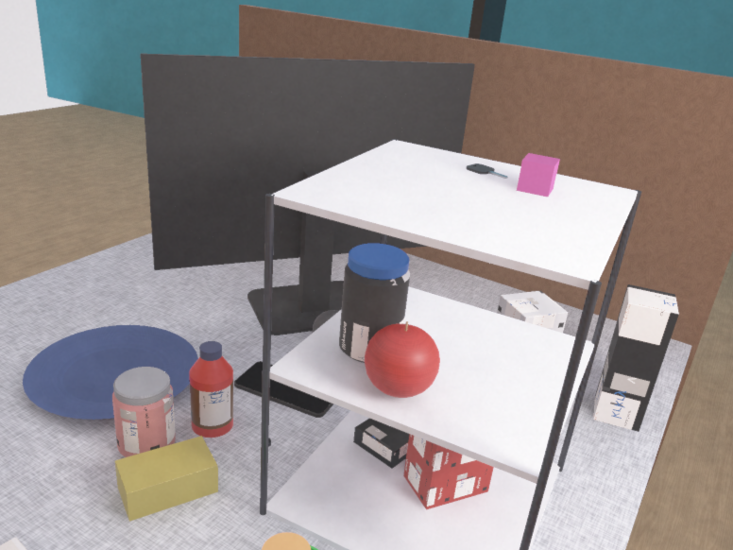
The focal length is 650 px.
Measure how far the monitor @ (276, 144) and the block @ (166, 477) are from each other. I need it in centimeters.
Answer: 57.0cm
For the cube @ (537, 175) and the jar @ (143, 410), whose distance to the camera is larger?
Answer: the jar
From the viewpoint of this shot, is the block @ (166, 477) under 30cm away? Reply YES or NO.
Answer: NO
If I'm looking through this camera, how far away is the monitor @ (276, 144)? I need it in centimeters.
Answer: 110.2cm
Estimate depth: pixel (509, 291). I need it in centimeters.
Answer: 142.0cm
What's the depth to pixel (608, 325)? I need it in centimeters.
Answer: 132.0cm
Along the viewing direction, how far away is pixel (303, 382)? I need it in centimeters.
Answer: 70.1cm
